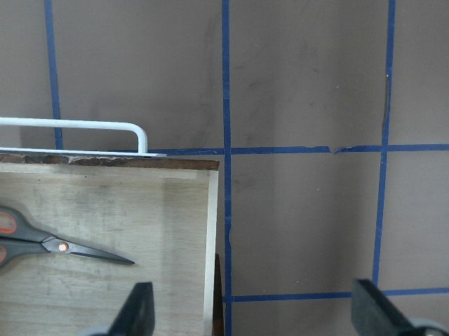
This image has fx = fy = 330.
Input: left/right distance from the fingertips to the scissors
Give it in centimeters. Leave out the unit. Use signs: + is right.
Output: -24.0
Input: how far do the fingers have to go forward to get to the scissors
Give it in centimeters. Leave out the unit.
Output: 19.3
